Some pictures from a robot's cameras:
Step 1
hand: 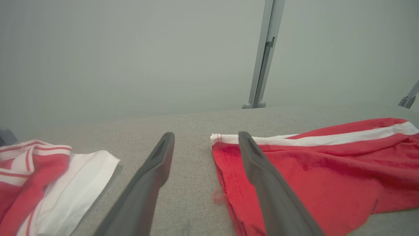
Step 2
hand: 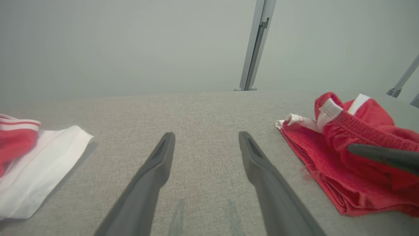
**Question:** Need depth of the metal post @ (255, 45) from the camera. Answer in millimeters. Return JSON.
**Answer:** {"answer_mm": 612}

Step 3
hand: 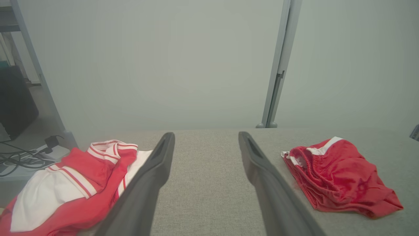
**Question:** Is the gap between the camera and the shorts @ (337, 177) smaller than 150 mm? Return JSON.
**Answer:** {"answer": false}

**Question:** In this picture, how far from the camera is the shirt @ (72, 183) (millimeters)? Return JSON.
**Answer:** {"answer_mm": 258}

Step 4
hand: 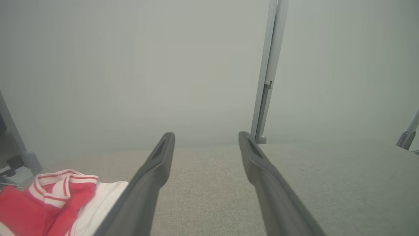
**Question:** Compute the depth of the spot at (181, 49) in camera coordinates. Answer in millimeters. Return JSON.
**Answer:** {"answer_mm": 570}

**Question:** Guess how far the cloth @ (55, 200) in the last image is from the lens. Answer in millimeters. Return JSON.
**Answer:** {"answer_mm": 219}

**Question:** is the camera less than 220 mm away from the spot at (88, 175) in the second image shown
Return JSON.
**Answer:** {"answer": true}

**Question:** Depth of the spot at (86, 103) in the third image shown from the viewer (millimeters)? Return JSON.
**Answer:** {"answer_mm": 682}

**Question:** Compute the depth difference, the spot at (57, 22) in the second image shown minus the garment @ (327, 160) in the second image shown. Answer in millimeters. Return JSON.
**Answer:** {"answer_mm": 219}

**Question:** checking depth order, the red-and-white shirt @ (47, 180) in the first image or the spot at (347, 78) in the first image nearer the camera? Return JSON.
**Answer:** {"answer": "red-and-white shirt @ (47, 180) in the first image"}

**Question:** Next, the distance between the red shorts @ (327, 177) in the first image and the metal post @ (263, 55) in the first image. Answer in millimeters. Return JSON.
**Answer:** {"answer_mm": 535}

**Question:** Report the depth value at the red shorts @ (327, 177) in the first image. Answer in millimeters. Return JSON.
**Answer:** {"answer_mm": 189}

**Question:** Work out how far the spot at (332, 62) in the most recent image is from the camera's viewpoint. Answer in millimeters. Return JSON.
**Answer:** {"answer_mm": 676}

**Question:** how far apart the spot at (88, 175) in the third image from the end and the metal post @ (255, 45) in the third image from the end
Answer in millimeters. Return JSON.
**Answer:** {"answer_mm": 630}

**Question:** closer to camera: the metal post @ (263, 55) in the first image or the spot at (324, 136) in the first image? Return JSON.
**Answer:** {"answer": "spot at (324, 136) in the first image"}

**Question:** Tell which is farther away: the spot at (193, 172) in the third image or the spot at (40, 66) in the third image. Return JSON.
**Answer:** {"answer": "spot at (40, 66) in the third image"}

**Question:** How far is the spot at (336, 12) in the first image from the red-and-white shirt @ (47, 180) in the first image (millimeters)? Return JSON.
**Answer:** {"answer_mm": 903}

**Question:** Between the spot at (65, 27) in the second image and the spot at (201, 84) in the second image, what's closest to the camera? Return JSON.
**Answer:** {"answer": "spot at (65, 27) in the second image"}

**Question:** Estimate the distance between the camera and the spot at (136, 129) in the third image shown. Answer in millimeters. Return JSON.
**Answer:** {"answer_mm": 762}

